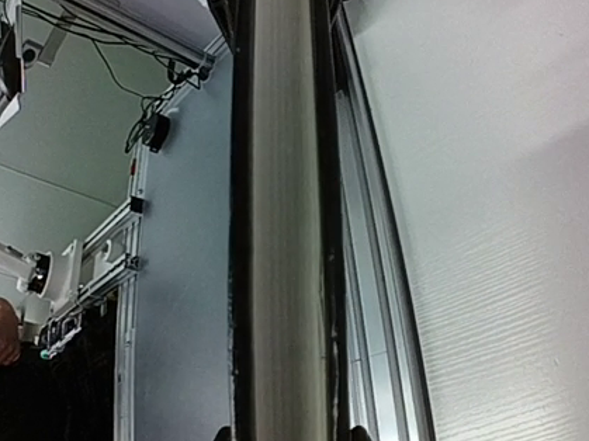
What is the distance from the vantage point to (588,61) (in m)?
0.332

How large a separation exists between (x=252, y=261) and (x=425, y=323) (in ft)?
1.138

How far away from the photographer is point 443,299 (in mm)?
382

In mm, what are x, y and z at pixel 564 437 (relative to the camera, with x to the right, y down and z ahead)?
(183, 150, 273)

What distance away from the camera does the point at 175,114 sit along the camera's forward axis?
0.889 m

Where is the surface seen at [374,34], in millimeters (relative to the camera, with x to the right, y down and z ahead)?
(96, -222, 545)

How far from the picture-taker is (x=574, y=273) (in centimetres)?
30.5

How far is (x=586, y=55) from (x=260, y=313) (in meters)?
0.390

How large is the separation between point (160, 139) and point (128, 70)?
0.831 meters

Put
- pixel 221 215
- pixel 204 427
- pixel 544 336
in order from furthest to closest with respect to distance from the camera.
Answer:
pixel 221 215 → pixel 204 427 → pixel 544 336

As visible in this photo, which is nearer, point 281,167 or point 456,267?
point 281,167

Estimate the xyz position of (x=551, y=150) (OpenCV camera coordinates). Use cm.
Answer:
(20.2, -5.3, 34.2)

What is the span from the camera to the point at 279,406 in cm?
6.4

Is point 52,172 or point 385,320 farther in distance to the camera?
point 52,172

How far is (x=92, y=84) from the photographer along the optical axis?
1.578 metres

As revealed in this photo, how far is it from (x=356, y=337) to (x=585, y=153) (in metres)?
0.248

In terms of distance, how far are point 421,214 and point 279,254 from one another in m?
0.372

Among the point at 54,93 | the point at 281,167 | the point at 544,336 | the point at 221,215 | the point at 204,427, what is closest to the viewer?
the point at 281,167

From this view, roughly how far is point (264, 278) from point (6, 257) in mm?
1038

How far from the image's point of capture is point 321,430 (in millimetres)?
64

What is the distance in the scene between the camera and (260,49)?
0.268ft

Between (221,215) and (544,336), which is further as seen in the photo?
(221,215)

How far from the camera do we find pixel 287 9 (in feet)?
0.274
